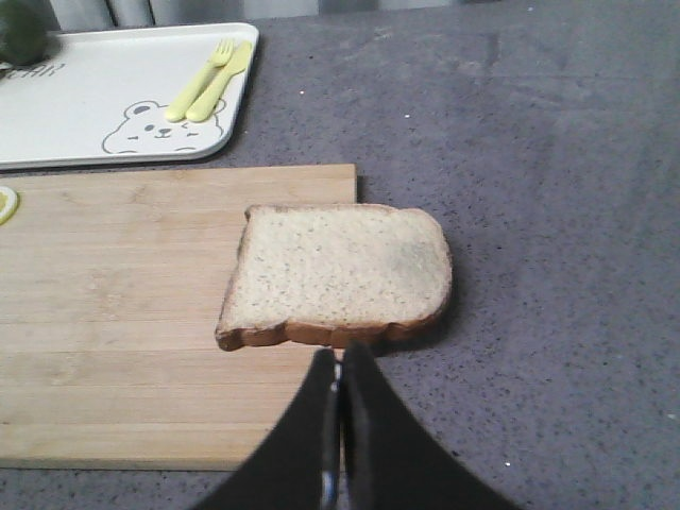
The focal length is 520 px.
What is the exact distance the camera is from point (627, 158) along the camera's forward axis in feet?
1.391

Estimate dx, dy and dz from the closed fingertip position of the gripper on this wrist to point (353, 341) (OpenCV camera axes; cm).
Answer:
(0.6, 2.4, 18.0)

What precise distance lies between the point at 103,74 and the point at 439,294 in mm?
489

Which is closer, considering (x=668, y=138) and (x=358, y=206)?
(x=358, y=206)

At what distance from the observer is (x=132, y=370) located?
0.305m

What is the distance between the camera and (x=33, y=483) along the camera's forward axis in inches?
10.96

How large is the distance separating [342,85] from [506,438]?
388 millimetres

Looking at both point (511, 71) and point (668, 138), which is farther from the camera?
point (511, 71)

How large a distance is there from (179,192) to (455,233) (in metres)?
0.217

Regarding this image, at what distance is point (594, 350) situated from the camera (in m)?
0.307

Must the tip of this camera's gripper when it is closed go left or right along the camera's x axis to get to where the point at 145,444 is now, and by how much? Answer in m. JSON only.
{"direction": "left", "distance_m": 0.102}

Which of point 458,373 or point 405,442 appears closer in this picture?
point 405,442

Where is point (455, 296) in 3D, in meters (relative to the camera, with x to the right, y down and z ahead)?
(0.077, 0.035, 0.342)

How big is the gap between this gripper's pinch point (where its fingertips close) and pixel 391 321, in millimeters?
180

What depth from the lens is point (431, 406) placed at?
290 millimetres

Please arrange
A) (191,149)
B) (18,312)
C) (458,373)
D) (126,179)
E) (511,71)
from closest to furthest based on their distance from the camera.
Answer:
(458,373)
(18,312)
(126,179)
(191,149)
(511,71)

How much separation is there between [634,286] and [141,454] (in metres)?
0.308

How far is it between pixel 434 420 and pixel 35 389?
22.6 cm

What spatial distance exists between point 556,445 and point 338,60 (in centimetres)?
45.5

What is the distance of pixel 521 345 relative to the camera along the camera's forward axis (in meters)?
0.313

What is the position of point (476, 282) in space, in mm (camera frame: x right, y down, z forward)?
(93, 26, 349)

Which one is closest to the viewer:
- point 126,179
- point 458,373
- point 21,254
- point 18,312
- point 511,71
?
point 458,373

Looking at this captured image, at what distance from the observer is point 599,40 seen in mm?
563

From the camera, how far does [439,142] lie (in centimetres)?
46.2

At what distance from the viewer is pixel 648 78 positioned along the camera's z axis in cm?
50.5

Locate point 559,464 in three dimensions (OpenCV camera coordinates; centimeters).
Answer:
(11.1, 11.1, 26.4)

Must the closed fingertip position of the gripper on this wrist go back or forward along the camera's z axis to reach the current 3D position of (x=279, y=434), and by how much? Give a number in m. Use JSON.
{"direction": "back", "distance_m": 0.037}
